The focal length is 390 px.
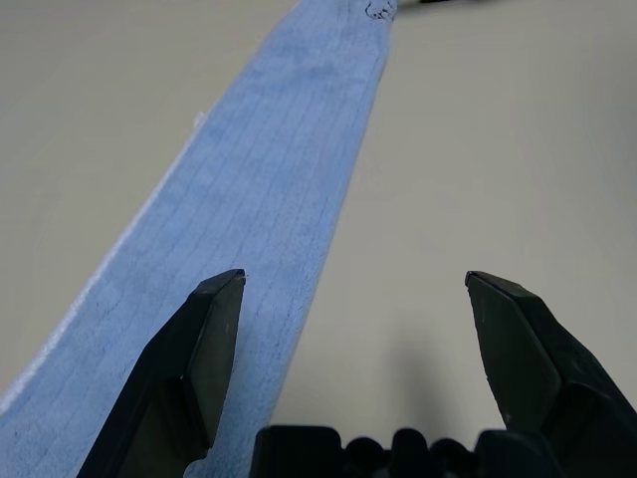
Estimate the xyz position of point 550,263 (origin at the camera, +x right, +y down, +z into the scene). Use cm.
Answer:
(11.7, 1.1, 19.7)

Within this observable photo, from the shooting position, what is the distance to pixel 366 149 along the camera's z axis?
262mm

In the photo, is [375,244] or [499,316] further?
[375,244]

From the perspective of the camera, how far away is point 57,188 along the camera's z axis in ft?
0.917

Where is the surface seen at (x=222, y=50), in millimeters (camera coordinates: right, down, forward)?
(-91, -180, 366)

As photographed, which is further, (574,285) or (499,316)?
(574,285)

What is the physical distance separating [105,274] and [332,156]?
154 mm

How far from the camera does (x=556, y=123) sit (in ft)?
0.835

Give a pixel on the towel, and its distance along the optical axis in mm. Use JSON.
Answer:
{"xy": [268, 198], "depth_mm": 240}

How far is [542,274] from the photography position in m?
0.194

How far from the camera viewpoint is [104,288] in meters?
0.218

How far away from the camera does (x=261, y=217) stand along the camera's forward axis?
0.233 m

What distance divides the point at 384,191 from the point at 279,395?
0.429ft

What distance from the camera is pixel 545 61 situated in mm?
295

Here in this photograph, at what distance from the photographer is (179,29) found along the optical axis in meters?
0.405

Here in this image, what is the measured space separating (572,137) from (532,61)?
0.293 feet

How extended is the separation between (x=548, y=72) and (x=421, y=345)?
0.773 ft

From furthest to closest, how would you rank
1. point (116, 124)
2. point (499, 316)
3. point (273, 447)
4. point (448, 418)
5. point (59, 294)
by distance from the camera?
1. point (116, 124)
2. point (59, 294)
3. point (448, 418)
4. point (499, 316)
5. point (273, 447)
